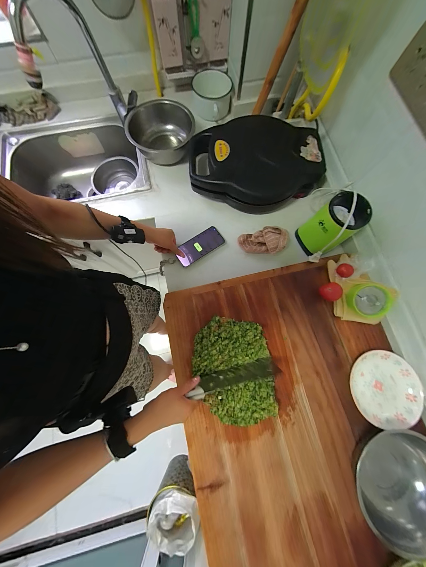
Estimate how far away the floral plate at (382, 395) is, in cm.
47.0
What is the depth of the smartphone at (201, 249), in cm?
59.5
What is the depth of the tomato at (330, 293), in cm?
51.2
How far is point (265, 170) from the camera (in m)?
0.528
